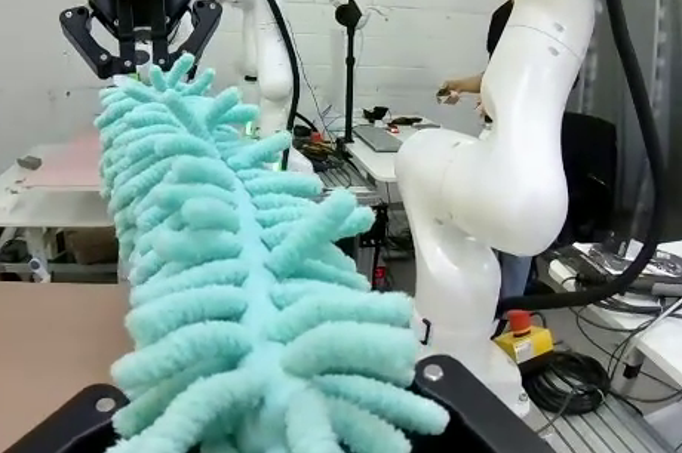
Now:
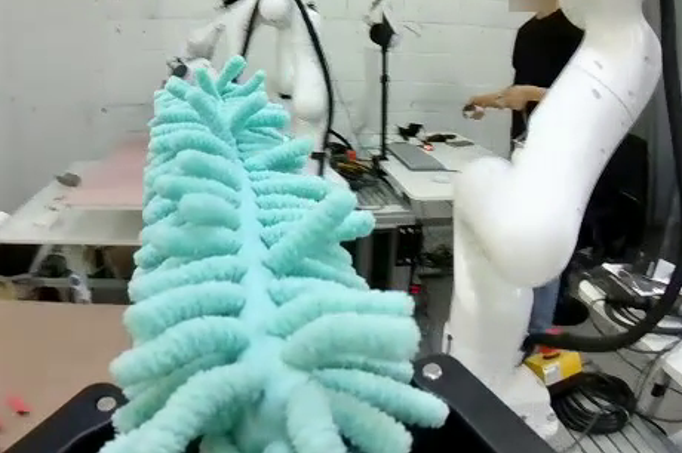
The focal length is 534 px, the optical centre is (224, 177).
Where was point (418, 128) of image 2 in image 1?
[385, 111]
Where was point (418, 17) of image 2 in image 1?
[387, 0]
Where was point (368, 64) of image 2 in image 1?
[335, 46]
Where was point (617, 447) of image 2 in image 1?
[592, 429]
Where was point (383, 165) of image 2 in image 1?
[348, 147]
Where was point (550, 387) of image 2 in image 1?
[521, 365]
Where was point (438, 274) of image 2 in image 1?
[403, 257]
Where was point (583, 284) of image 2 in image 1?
[553, 264]
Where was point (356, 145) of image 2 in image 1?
[321, 128]
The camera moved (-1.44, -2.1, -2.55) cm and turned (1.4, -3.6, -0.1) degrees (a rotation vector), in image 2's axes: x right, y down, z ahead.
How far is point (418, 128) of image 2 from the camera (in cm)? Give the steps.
Same point in image 1: (385, 111)
Lens distortion: too large to triangulate
Depth ≈ 256.3 cm
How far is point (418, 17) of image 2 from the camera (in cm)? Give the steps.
Same point in image 1: (387, 0)
Lens distortion: too large to triangulate
Depth ≈ 317.4 cm
